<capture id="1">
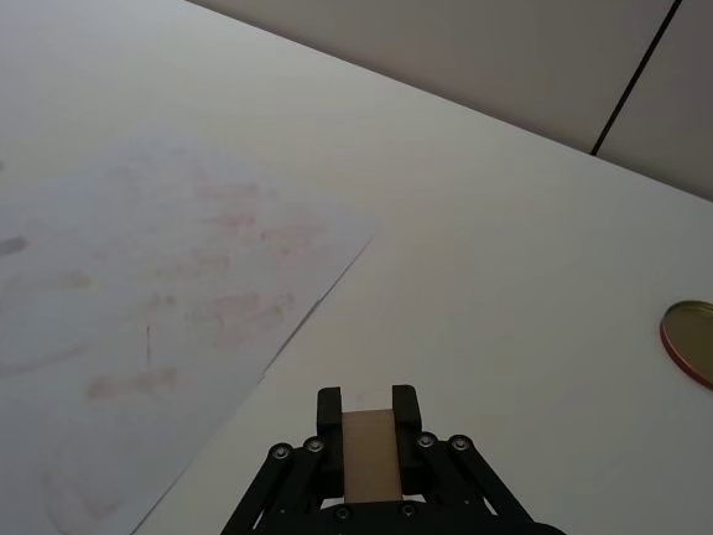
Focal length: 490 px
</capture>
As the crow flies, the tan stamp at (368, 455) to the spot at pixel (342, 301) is 150 mm.
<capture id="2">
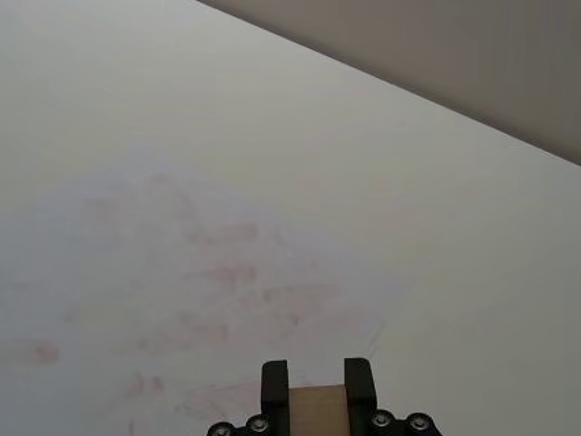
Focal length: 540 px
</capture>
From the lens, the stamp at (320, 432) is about 152 mm away.
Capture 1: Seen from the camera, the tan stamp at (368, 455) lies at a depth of 152 mm.
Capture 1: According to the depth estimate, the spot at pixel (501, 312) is 307 mm from the camera.
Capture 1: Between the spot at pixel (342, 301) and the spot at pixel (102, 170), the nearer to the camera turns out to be the spot at pixel (342, 301).
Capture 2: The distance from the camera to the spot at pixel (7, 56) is 419 mm.
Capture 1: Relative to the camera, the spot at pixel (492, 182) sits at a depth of 394 mm.
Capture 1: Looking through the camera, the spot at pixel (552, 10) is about 386 mm away.
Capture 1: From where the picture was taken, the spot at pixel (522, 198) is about 385 mm away.
